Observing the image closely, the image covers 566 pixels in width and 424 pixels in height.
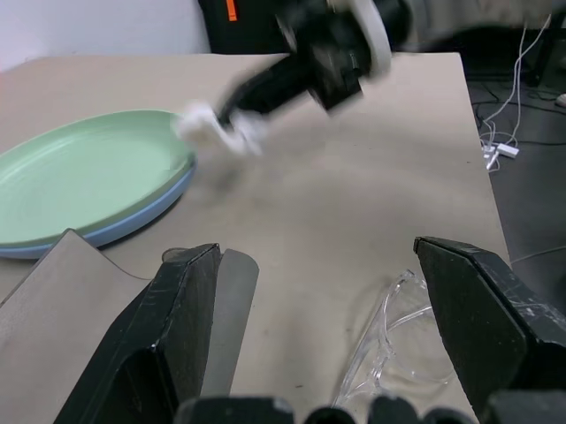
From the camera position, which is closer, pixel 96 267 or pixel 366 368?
pixel 366 368

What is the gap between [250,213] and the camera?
25.3cm

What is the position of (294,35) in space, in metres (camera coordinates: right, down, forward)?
(0.008, -0.108, 0.203)

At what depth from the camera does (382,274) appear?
207 mm

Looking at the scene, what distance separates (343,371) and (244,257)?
8.4 centimetres

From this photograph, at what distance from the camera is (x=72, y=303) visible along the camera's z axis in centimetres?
17.7

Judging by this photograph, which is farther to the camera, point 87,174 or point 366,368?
point 87,174

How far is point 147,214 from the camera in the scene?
0.786ft

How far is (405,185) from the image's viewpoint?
0.870ft

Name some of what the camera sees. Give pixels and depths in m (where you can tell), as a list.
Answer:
- glasses [398, 339]
- light blue plate [133, 222]: 0.235 m

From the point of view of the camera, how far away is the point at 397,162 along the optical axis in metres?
0.29

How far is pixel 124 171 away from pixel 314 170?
0.528 feet

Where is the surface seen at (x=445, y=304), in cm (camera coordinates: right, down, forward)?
(4.1, 2.2, 8.6)

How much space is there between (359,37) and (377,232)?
0.400 ft

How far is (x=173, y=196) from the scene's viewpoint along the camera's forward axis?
0.832 feet

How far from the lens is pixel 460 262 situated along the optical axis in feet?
0.26

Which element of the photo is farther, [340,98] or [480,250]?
[340,98]

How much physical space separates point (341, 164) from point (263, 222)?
0.09 metres
